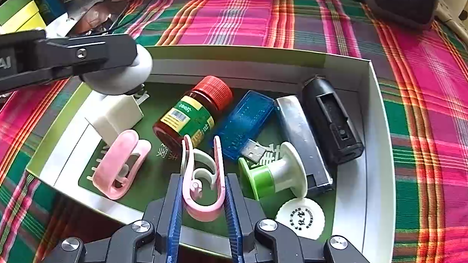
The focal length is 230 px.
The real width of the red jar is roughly 3cm.
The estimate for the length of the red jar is 6cm.
